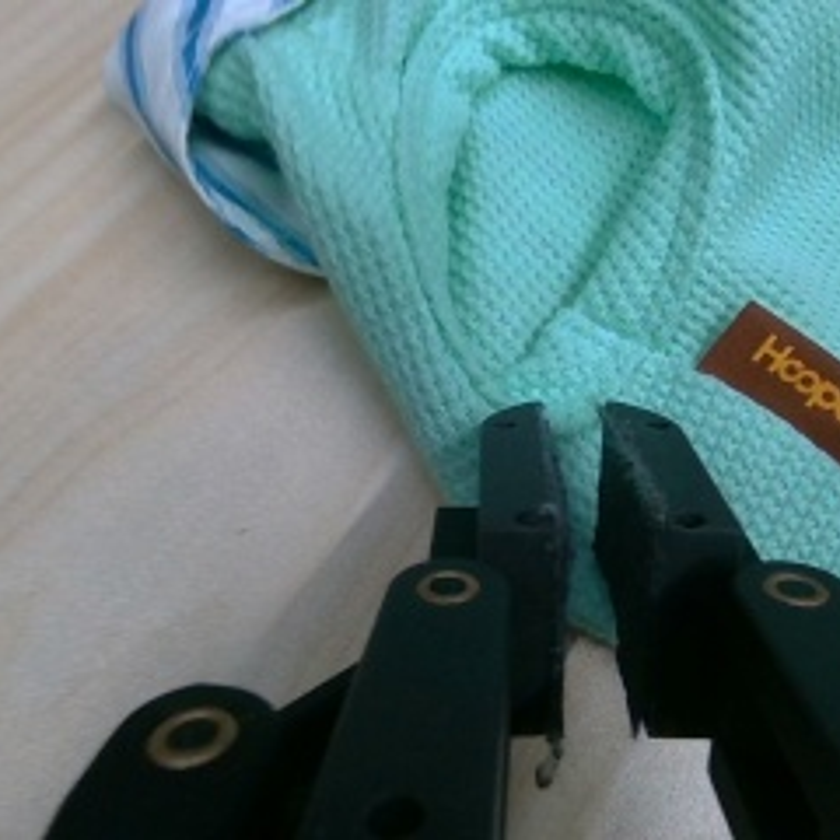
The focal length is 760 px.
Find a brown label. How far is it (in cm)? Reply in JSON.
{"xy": [761, 358], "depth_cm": 10.6}
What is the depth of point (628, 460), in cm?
8.6
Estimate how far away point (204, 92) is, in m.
0.101
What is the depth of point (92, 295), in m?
0.120
